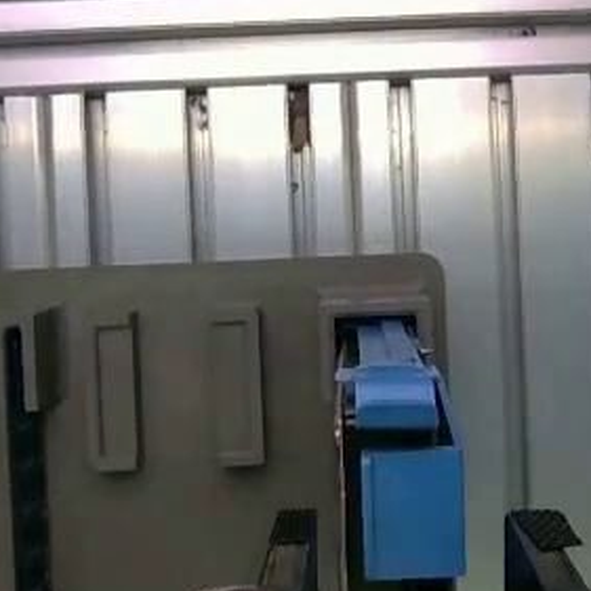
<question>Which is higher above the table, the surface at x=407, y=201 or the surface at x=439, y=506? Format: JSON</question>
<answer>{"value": "surface at x=439, y=506"}</answer>
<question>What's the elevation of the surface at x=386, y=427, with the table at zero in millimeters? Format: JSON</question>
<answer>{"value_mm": 162}</answer>
